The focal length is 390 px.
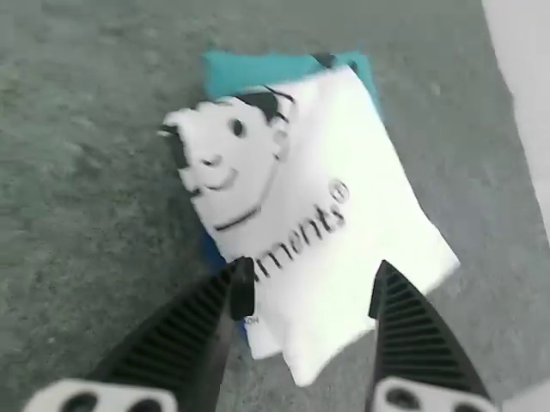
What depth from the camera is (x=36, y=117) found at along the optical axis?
0.238 metres

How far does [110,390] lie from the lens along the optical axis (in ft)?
0.235

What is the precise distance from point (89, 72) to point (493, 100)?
40.6cm

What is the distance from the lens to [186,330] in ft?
0.312

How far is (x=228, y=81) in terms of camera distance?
266 mm

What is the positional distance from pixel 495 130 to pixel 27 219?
0.441m

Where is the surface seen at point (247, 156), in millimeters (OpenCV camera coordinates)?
(-20, -29, 223)

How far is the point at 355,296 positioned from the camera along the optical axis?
0.234m

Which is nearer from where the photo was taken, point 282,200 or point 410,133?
point 282,200

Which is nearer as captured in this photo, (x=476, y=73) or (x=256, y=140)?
(x=256, y=140)

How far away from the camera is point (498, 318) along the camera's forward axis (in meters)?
0.372

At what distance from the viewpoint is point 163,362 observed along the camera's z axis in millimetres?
85

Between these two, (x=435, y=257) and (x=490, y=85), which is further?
(x=490, y=85)

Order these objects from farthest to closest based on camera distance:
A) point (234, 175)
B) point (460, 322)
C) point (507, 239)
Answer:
point (507, 239)
point (460, 322)
point (234, 175)

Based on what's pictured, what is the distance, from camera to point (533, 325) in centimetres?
39.1

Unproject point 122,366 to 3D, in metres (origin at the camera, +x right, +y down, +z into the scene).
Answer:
(-0.034, 0.034, 0.082)

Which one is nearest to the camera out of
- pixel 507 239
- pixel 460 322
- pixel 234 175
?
pixel 234 175

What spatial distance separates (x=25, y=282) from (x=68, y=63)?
0.458 feet

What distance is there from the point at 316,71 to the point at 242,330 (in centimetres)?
20.4

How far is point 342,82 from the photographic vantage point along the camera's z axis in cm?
26.8

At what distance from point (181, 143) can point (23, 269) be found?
0.115 meters

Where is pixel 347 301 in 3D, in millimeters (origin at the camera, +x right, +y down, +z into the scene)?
(38, 57, 231)

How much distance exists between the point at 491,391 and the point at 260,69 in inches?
13.52
